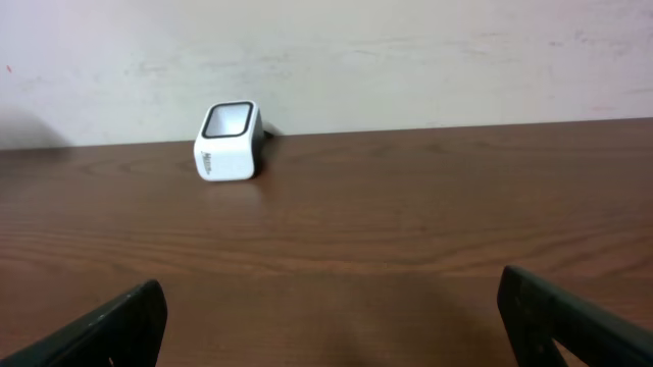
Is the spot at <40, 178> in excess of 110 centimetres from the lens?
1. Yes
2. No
2

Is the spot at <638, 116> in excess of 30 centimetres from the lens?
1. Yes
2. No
1

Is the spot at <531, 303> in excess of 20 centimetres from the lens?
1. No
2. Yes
1

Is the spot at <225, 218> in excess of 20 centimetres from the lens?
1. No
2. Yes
2

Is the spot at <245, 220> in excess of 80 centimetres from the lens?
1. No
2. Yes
1

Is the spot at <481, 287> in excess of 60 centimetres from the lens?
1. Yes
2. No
2

